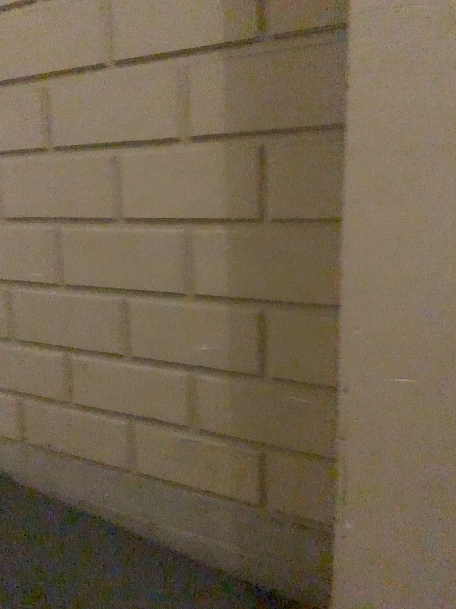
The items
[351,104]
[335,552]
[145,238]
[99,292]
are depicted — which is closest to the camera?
[351,104]

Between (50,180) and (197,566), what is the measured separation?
1708 millimetres

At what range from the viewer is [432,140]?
1143 millimetres

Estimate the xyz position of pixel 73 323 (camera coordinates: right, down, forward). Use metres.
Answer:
(-0.68, 0.11, 2.23)

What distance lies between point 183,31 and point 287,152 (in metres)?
0.57

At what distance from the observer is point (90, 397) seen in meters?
2.26

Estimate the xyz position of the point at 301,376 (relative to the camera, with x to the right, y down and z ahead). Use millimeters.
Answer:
(261, 273, 1766)

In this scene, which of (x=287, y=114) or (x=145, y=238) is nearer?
(x=287, y=114)

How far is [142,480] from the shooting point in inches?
87.0

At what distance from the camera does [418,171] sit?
1.17 metres

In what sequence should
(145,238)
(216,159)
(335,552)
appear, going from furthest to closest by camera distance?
1. (145,238)
2. (216,159)
3. (335,552)

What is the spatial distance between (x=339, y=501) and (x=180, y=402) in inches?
31.9

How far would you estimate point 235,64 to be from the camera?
65.8 inches

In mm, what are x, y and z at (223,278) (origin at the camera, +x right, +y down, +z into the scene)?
(-14, -71, 1841)

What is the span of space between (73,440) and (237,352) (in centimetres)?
102

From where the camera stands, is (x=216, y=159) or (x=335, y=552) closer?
(x=335, y=552)

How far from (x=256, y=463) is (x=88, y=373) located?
33.6 inches

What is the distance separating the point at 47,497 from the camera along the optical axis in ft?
7.83

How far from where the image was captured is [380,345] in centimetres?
129

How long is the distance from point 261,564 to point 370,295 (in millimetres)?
1276

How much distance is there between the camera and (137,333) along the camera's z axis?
6.79 ft

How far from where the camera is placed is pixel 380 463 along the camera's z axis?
1341mm

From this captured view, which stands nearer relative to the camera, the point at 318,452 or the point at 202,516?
the point at 318,452
